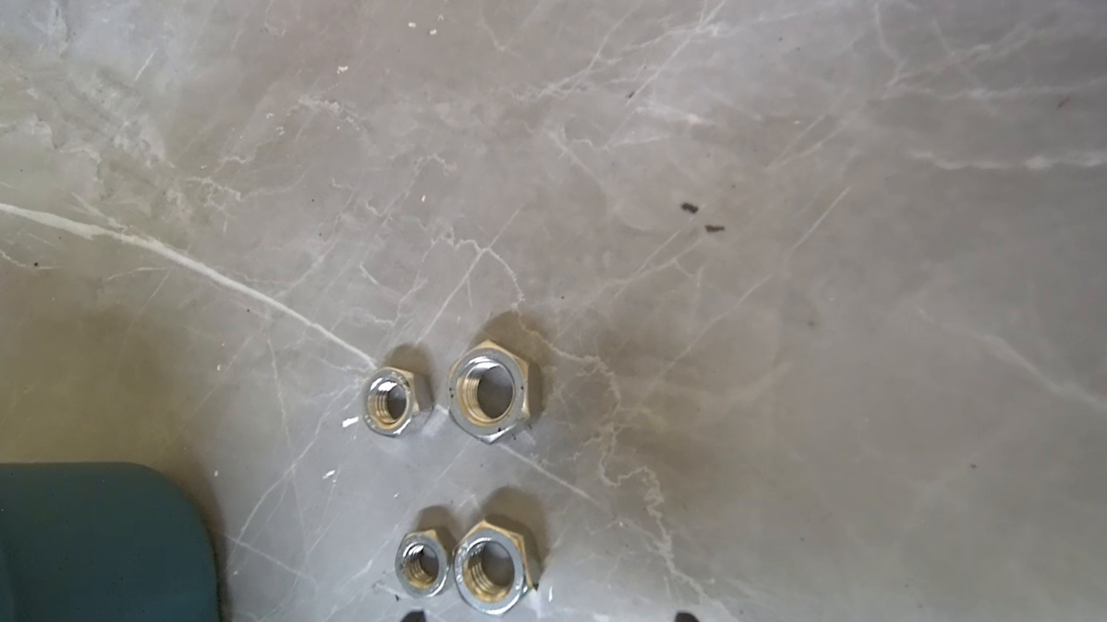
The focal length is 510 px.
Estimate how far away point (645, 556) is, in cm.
13.5
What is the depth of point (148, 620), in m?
0.142
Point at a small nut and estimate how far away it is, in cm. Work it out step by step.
Location: (398, 392)
Endpoints: (363, 394), (429, 411)
Apparent span = √((429 − 363)² + (411 − 394)²) = 68 px
True span ≈ 2.2 cm
Distance = focal length × true span / apparent span = 510 × 2.2 / 68 = 16.5 cm
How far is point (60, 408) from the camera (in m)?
0.209
